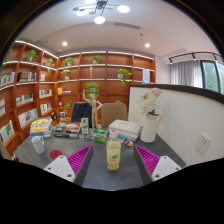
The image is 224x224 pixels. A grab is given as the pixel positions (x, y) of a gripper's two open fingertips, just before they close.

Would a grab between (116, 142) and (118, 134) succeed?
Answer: Yes

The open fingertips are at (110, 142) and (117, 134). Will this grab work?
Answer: Yes

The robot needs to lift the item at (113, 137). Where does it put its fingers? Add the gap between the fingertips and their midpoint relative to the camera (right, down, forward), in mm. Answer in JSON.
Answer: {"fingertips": [[104, 138], [121, 138]], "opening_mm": 66, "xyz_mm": [2, 103, 319]}

